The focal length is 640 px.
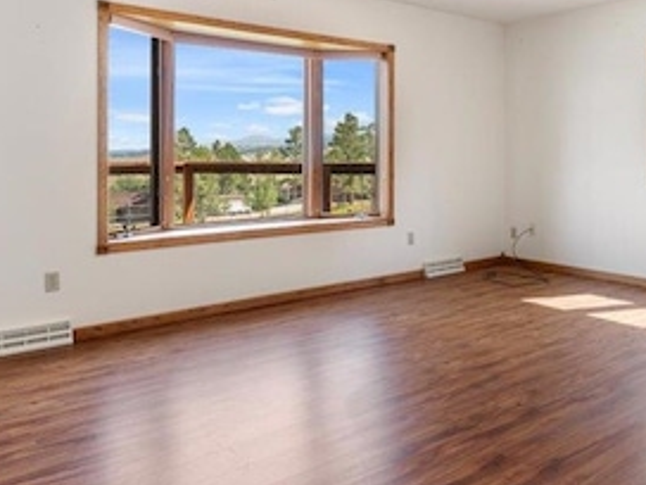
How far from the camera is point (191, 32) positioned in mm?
4908

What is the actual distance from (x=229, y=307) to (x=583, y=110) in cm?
355

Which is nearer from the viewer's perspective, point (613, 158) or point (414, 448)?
point (414, 448)

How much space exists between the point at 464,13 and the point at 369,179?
6.19 feet

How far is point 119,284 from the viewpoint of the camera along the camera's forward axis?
469cm

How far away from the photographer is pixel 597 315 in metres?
4.46

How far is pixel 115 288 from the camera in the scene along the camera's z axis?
4678 millimetres

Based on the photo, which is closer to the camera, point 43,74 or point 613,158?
point 43,74

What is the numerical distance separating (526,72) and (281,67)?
2503 millimetres

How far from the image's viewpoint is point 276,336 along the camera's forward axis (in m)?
4.37

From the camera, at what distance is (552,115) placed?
19.5ft

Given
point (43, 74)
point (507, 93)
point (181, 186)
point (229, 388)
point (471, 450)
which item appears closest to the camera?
point (471, 450)

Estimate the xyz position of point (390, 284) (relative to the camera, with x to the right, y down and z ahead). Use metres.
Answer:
(0.64, 0.35, 5.81)

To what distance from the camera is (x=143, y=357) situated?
13.5 feet

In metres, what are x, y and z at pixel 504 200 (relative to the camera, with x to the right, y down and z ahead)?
(1.94, -0.44, 6.56)

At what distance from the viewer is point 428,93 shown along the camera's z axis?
19.3 ft

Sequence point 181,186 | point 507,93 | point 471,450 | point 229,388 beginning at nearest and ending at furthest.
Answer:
1. point 471,450
2. point 229,388
3. point 181,186
4. point 507,93

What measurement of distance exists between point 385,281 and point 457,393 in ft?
8.78

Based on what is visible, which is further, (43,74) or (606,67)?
(606,67)

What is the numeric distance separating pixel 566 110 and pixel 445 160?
1280mm

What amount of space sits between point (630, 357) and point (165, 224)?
334 cm

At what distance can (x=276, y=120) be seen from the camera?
5.57m

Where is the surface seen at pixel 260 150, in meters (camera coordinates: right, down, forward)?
(-0.48, -0.79, 5.56)
